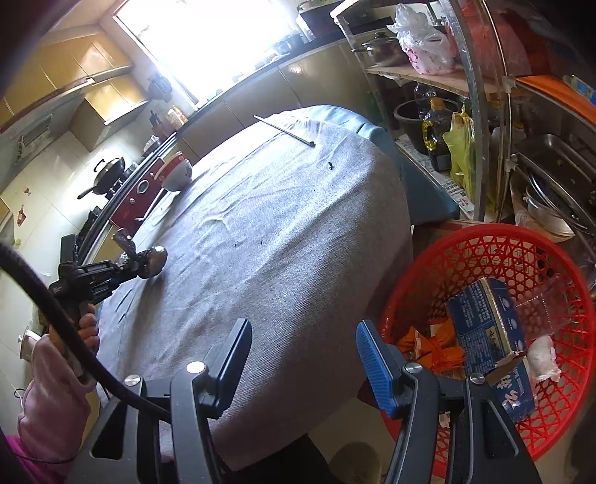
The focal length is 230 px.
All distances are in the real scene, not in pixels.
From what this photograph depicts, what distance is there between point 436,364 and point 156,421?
215mm

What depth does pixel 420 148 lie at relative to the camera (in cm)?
74.5

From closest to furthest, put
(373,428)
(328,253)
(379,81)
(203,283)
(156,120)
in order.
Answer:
(328,253) < (203,283) < (373,428) < (379,81) < (156,120)

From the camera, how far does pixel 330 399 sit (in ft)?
0.565

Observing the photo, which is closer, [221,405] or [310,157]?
[221,405]

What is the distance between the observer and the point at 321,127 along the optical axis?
31.5cm

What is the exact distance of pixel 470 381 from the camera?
0.200ft

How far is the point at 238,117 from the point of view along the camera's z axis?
1.307m

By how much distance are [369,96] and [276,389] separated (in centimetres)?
168.1

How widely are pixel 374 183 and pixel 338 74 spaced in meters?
1.458

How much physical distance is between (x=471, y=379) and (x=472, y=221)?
38.4 centimetres

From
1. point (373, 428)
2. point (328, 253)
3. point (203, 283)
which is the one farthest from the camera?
point (373, 428)

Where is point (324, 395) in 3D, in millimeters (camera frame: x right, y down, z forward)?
(19, 111, 167)

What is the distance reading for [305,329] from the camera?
0.536 feet

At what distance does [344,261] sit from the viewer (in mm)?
180

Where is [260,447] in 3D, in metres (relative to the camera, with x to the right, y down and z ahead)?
(-0.035, 0.155, 0.144)

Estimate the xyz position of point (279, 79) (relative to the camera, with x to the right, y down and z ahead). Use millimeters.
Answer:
(-144, -1184, 1128)

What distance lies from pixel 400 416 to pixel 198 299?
249 millimetres

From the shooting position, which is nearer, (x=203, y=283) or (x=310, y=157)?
(x=203, y=283)

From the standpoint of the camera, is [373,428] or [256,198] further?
[373,428]

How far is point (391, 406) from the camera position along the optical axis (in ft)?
0.209

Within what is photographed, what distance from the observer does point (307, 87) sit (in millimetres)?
1170

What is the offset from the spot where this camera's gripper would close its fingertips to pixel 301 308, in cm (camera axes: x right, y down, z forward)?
(-0.1, -0.2, 4.2)

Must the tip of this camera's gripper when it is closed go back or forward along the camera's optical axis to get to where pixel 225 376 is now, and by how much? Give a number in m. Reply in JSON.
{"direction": "back", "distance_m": 0.053}

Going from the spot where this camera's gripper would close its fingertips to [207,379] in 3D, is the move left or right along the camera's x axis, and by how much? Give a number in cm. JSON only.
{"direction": "left", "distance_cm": 3.6}

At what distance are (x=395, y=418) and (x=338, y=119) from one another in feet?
1.402

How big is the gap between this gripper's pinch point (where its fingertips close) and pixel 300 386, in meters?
0.063
